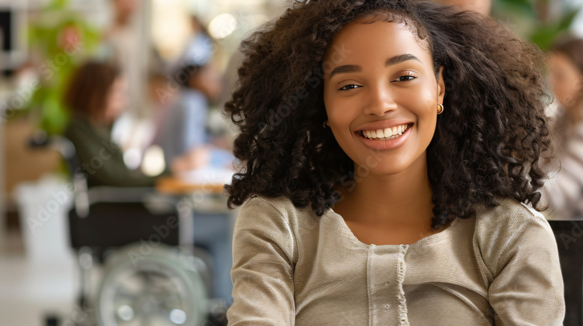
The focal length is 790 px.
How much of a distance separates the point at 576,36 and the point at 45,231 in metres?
3.68

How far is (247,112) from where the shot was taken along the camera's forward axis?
4.37 ft

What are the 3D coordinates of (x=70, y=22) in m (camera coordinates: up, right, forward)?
(1.06, -1.66, 5.83)

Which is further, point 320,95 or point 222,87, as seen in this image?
point 222,87

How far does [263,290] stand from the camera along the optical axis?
118 cm

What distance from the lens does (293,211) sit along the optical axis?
48.9 inches

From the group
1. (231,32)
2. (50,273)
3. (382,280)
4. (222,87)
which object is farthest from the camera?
(231,32)

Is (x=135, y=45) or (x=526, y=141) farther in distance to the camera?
(x=135, y=45)

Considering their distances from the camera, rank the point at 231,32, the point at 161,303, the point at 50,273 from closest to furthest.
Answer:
1. the point at 161,303
2. the point at 50,273
3. the point at 231,32

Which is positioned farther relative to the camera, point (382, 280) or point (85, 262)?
point (85, 262)

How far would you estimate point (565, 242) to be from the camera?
1.36m

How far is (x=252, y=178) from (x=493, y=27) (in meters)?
0.47

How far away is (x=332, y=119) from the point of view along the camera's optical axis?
121 centimetres

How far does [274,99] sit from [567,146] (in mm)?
1806

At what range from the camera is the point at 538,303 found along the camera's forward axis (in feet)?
3.75

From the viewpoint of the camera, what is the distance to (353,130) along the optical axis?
1.20 meters

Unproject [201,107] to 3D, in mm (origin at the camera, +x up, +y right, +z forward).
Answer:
(254, -408, 3571)

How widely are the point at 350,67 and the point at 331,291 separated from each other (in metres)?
0.34

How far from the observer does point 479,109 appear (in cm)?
129

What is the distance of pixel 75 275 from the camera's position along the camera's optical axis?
15.6ft

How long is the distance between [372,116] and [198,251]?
237 centimetres

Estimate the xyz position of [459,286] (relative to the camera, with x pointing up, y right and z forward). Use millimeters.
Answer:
(-185, 251, 1190)

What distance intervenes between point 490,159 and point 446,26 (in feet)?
0.74
